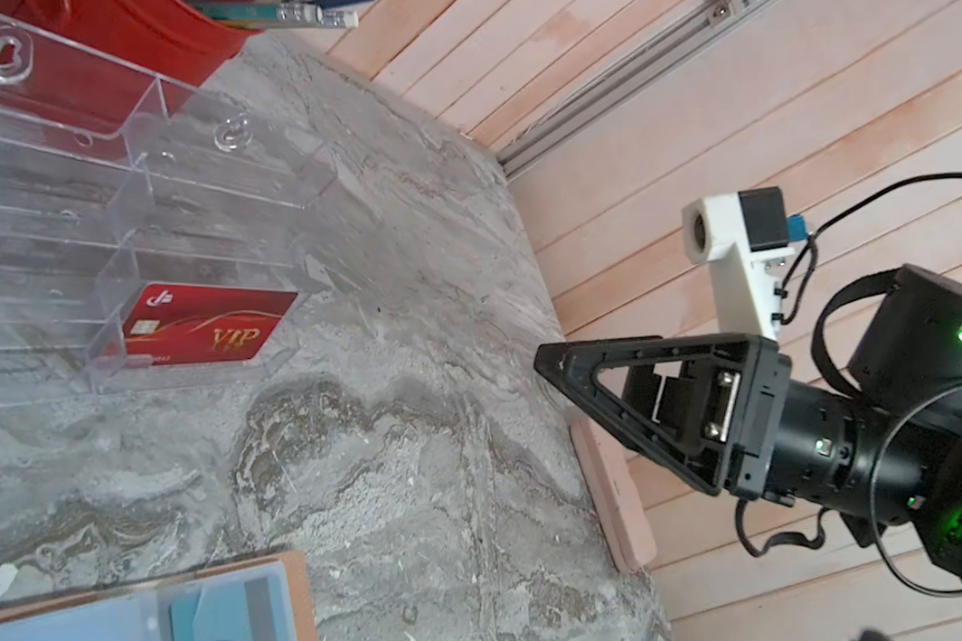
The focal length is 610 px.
Query: Tell me the distance from the viewpoint to the red card.
Result: Approximately 309 mm
Query: Next: overall length of the red card.
Result: Approximately 78 mm
